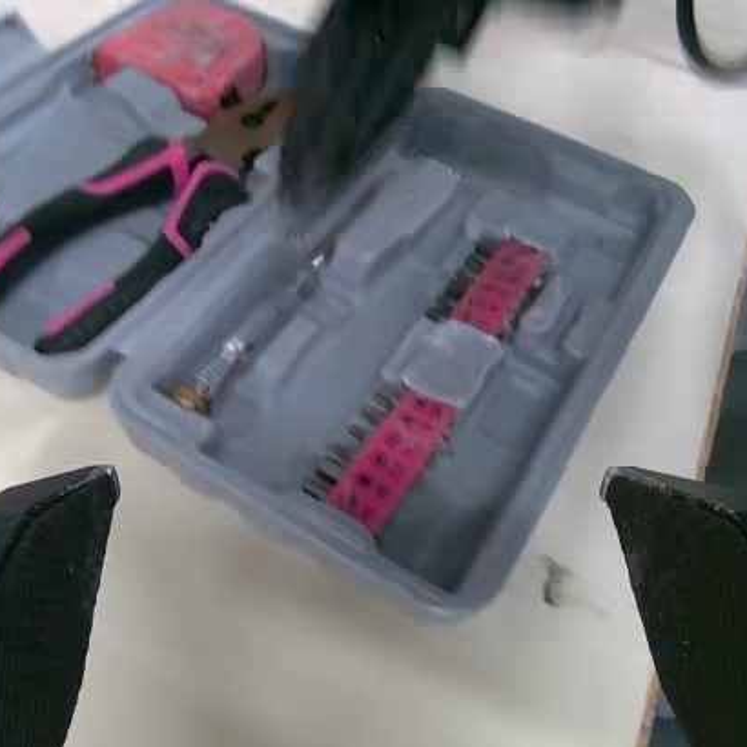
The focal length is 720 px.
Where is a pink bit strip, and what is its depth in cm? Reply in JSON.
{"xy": [396, 454], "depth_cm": 19.9}
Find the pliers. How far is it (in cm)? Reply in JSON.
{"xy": [201, 168], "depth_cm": 25.8}
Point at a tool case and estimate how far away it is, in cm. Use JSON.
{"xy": [469, 177], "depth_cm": 27.6}
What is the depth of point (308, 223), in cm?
24.7
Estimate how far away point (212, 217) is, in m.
0.25
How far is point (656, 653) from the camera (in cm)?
9.0
